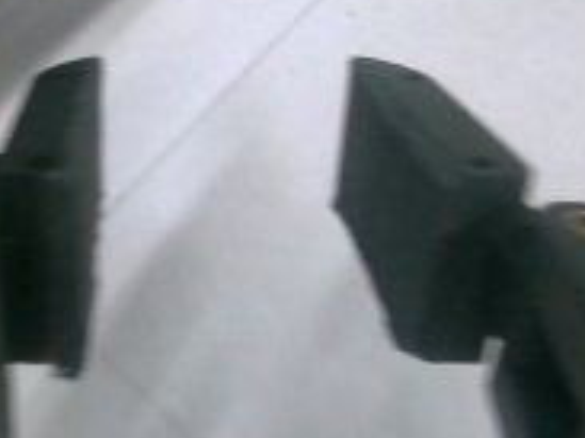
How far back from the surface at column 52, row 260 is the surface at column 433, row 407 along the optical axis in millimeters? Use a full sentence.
Seen from the camera, the surface at column 433, row 407 lies further off than the surface at column 52, row 260 by about 50 millimetres.
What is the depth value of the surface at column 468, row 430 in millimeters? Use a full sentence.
From where the picture was taken, the surface at column 468, row 430 is about 130 millimetres away.
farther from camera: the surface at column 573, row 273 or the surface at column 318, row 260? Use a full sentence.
Depth comparison of the surface at column 573, row 273 and the surface at column 318, row 260: the farther is the surface at column 318, row 260.
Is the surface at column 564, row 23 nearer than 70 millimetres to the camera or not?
No.
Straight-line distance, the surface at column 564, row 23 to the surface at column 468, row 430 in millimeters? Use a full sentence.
The distance separating the surface at column 564, row 23 and the surface at column 468, row 430 is roughly 95 millimetres.
